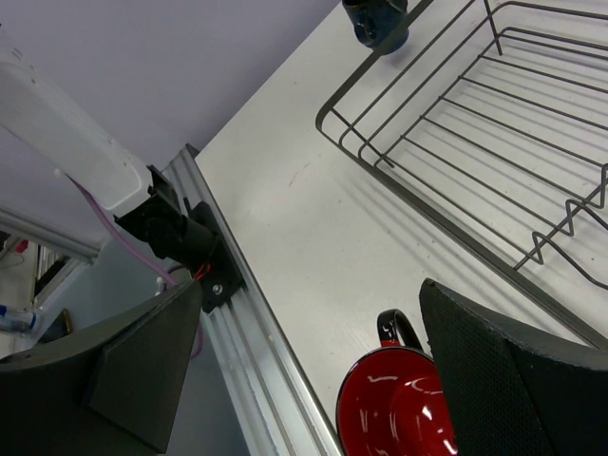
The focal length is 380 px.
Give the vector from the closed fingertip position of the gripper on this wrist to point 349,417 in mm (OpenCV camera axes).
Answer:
(28, 110, 110)

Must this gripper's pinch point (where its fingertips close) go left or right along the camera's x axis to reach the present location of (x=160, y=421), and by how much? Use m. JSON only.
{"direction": "left", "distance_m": 0.043}

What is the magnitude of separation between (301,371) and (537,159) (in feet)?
1.003

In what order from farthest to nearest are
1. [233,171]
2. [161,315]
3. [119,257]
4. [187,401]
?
[119,257] → [233,171] → [187,401] → [161,315]

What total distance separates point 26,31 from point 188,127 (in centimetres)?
27.2

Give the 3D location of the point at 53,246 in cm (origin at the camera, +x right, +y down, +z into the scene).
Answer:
(-49.7, 2.4, 71.2)

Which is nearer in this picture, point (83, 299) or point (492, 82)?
point (492, 82)

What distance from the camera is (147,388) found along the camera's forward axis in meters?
0.101

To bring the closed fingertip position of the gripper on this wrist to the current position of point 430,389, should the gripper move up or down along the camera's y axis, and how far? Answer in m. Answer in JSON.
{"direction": "down", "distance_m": 0.103}

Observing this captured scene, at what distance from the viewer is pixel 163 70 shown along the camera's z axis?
25.43 inches

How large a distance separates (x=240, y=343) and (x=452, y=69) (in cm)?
41.3

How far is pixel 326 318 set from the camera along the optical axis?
1.305 feet

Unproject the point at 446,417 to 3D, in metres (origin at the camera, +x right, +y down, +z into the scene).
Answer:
(0.102, 0.140, 0.281)

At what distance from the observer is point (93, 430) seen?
7.6 centimetres

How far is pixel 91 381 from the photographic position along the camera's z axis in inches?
2.98

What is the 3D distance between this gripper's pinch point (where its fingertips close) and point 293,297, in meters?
0.292

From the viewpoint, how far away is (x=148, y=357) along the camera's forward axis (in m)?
0.101

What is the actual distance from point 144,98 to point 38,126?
0.351m

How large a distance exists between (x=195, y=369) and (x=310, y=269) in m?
0.194

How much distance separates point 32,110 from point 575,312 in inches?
18.98

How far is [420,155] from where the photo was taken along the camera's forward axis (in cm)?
41.9

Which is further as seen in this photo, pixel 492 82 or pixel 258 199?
pixel 258 199

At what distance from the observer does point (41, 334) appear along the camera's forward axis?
750mm

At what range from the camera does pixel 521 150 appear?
353 mm

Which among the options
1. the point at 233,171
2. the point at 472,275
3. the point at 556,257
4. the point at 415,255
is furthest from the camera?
the point at 233,171

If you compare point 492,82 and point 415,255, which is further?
point 492,82

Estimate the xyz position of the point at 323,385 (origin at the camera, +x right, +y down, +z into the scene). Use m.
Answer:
(0.012, 0.148, 0.366)
